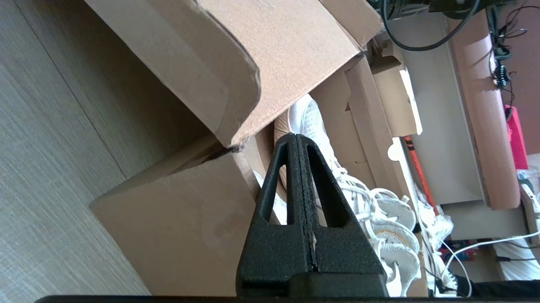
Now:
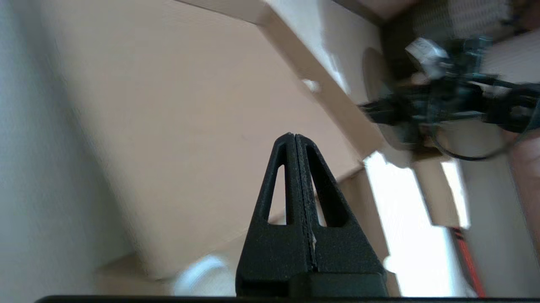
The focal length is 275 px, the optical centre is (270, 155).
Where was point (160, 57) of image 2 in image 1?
out of view
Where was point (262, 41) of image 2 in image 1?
out of view
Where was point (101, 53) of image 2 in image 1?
out of view
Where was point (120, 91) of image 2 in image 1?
out of view
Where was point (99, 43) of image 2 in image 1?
out of view
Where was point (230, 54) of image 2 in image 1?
out of view
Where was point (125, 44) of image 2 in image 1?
out of view
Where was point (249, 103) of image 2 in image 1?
out of view
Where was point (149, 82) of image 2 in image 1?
out of view
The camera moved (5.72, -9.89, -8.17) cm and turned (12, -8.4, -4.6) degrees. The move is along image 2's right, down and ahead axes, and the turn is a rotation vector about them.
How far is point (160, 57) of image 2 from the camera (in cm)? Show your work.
In image 1: out of view, so can't triangulate
Depth by eye ≈ 27.8 cm
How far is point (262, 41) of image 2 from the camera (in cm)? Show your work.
In image 1: out of view, so can't triangulate
Depth by eye ≈ 43.6 cm
